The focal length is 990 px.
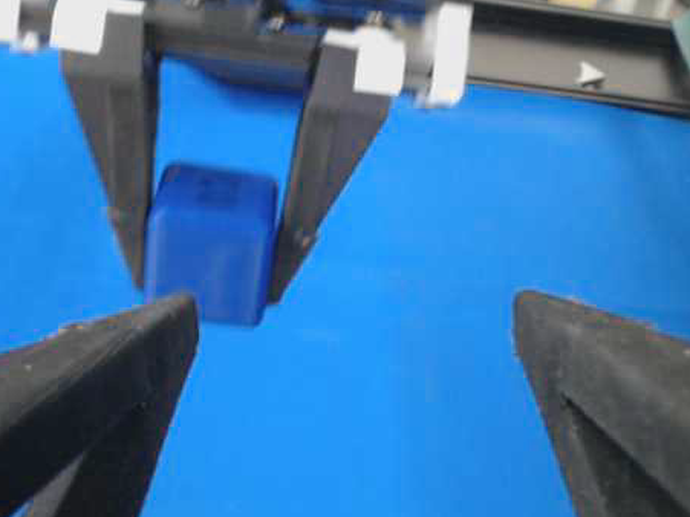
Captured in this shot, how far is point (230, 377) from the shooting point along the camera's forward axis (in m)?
0.516

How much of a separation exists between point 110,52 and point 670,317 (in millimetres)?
446

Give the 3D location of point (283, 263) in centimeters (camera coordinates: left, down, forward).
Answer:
(1.8, 0.2, 29.5)

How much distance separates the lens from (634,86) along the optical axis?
842 millimetres

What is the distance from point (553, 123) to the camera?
76.6 centimetres

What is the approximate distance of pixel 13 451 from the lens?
0.093 metres

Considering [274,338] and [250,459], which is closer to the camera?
[250,459]

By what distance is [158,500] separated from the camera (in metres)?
0.449

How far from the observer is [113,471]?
0.128m

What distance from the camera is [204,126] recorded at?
2.283ft

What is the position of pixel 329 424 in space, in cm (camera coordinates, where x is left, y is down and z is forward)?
(0.8, 8.4, 50.4)

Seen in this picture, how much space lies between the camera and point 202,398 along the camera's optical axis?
50.1 centimetres

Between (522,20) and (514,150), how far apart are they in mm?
222

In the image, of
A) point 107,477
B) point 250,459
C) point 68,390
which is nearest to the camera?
point 68,390

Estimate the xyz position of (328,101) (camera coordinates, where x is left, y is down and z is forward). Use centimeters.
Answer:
(0.5, -4.3, 27.2)

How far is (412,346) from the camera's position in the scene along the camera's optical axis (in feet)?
1.832

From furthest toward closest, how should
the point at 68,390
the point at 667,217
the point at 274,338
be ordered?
the point at 667,217 > the point at 274,338 > the point at 68,390

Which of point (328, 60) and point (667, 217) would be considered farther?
point (667, 217)

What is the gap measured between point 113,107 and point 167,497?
0.237 metres

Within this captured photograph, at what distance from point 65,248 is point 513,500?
0.931ft

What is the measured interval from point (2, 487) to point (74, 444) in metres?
0.018

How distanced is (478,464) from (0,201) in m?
0.315

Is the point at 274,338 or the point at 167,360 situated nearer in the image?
the point at 167,360
